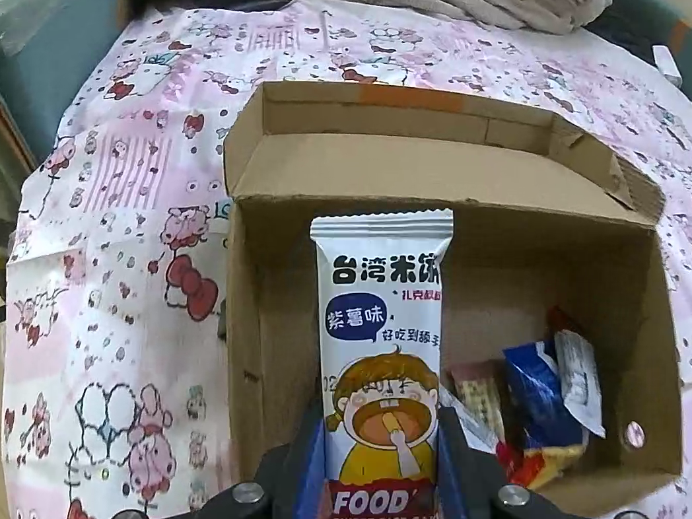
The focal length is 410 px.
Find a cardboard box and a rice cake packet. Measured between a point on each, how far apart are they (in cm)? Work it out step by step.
Cardboard box: pixel (664, 313), depth ≈ 23.6 cm
Rice cake packet: pixel (381, 352), depth ≈ 11.4 cm
Gap in the image plane ≈ 20.1 cm
Depth gap = 23.6 − 11.4 = 12.2 cm
Total distance = √(gap in the image plane² + depth gap²) = √(20.1² + 12.2²) = 23.5 cm
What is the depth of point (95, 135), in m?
0.337
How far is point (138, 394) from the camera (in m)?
0.263
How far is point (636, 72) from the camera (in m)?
0.763
